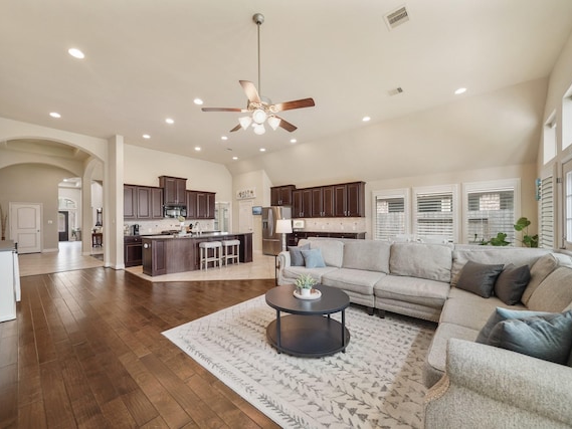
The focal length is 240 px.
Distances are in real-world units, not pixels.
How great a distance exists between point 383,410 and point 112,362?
229 centimetres

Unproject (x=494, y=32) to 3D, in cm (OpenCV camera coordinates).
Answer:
(236, -208, 294)

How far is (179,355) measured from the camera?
229 cm

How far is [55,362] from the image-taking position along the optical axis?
211 centimetres

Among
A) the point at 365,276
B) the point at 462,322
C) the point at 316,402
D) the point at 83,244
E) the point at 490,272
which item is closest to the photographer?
the point at 316,402

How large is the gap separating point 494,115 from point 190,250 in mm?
6877

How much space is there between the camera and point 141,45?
2.86 metres

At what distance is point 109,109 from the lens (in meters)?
4.52

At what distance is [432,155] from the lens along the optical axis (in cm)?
588

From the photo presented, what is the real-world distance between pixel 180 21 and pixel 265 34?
0.92 m

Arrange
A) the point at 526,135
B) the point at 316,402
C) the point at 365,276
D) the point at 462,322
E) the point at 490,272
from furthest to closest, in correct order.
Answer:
the point at 526,135 > the point at 365,276 > the point at 490,272 > the point at 462,322 > the point at 316,402

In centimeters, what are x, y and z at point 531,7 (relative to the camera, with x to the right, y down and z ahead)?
(248, -211, 264)

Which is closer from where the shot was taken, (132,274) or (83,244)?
(132,274)

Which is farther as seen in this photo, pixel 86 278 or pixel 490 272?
pixel 86 278

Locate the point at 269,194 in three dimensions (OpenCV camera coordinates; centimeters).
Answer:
(-65, -75, 911)

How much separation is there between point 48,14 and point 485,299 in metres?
5.40

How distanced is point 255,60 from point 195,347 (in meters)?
3.51

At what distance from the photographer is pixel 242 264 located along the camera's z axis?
22.3 ft

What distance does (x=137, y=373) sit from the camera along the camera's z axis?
6.54 ft

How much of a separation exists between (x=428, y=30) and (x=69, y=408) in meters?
4.76

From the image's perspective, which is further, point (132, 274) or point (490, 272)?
point (132, 274)

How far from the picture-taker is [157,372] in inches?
79.6

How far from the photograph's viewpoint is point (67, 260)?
711 centimetres
